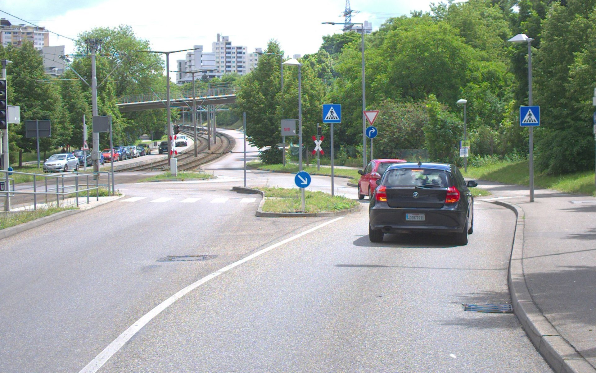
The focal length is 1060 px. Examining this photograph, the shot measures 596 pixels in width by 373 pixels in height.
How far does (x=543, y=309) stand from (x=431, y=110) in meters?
60.2

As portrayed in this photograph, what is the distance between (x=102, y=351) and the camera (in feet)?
27.9

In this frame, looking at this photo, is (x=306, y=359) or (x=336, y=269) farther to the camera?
(x=336, y=269)

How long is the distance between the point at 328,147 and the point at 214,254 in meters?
54.0

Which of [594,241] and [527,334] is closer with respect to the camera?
[527,334]

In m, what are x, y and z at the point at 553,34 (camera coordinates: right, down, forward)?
(10.73, -6.13, 44.34)

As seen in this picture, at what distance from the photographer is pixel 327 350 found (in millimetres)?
8620

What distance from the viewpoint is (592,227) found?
20678 mm

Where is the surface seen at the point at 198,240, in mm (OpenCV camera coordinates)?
(-1766, 1029, 19241)

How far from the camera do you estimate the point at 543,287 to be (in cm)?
1181

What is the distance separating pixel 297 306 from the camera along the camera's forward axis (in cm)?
1101

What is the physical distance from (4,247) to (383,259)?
20.6 ft

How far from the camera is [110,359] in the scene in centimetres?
809

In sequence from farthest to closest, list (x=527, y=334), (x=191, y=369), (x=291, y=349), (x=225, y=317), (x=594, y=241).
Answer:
(x=594, y=241) > (x=225, y=317) > (x=527, y=334) > (x=291, y=349) > (x=191, y=369)

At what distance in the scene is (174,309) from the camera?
35.1ft

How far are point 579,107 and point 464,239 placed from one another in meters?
28.4

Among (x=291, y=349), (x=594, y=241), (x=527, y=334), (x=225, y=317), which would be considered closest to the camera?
(x=291, y=349)

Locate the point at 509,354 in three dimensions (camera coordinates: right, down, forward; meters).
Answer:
(1.70, 1.36, 8.47)

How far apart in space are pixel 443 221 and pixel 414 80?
207 ft

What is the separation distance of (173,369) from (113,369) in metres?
0.44

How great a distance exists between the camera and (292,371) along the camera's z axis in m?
7.81

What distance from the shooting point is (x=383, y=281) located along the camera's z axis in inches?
520

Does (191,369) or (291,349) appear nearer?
(191,369)
